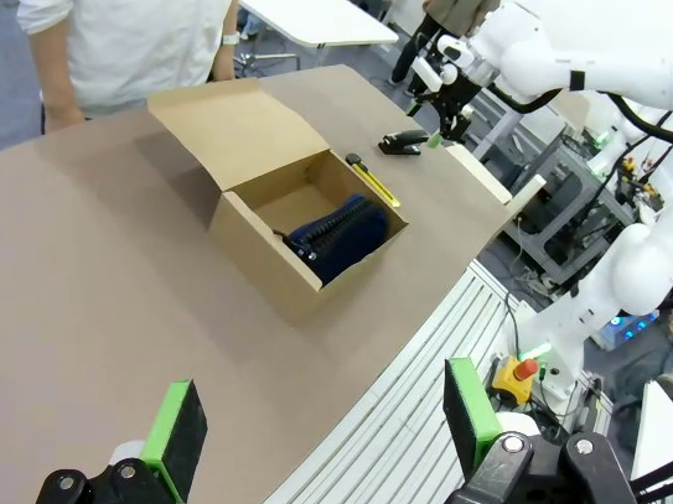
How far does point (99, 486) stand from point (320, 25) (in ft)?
4.720

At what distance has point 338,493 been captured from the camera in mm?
605

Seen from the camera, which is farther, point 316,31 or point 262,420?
point 316,31

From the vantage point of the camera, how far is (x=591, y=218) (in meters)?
2.543

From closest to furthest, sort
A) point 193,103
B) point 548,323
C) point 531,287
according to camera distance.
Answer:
point 193,103, point 548,323, point 531,287

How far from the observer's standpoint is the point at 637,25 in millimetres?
2906

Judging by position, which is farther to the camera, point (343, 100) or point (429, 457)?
point (343, 100)

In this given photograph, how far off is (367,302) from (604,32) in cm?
390.7

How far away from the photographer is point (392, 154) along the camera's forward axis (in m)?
0.980

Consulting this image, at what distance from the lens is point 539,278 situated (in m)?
2.704

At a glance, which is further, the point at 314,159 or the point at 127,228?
the point at 314,159

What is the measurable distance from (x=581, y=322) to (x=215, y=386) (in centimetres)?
74.7

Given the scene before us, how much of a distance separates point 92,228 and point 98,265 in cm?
5.9

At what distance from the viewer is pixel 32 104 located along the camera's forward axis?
1699 mm

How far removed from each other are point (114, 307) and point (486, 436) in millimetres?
494

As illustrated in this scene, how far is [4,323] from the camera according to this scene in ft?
1.328

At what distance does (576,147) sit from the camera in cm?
242.4

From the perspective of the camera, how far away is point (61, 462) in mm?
357

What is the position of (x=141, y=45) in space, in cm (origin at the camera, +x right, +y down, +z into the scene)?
(-33.6, -36.4, 67.7)

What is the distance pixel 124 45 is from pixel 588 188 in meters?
2.458

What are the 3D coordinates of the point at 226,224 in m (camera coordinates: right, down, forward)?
(-0.147, -0.037, 0.589)

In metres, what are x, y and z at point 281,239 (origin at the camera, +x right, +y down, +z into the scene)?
(-0.073, -0.017, 0.597)

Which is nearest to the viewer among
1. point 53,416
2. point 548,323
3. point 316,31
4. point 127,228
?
point 53,416
